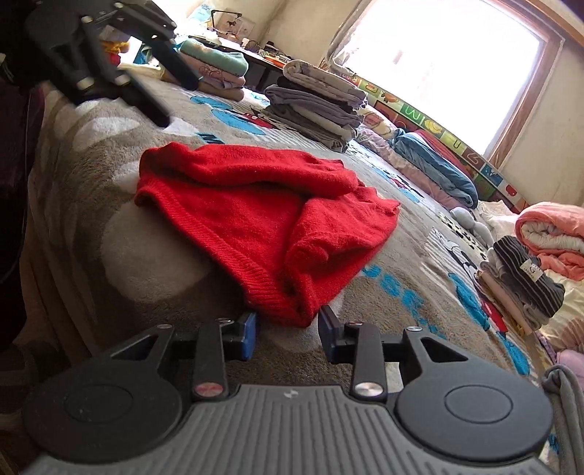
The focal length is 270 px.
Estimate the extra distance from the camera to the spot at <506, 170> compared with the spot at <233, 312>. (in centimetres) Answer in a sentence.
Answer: The front-to-back separation from the spot at <233, 312> back to the spot at <506, 170> is 119.1 cm.
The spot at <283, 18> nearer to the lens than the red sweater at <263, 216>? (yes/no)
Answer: no
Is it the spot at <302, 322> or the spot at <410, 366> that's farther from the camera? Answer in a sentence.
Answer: As for the spot at <302, 322> and the spot at <410, 366>, the farther away is the spot at <302, 322>.
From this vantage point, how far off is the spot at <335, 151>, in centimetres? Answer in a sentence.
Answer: The estimated depth of the spot at <335, 151> from the camera is 66.9 cm.
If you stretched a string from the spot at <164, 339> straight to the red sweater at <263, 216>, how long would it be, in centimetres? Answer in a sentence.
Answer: Going straight from the spot at <164, 339> to the red sweater at <263, 216> covers 15.9 cm.
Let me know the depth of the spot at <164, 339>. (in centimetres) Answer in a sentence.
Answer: The distance from the camera to the spot at <164, 339> comes out to 7.5 cm.
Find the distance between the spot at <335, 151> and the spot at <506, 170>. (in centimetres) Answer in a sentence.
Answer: The spot at <335, 151> and the spot at <506, 170> are 153.1 cm apart.
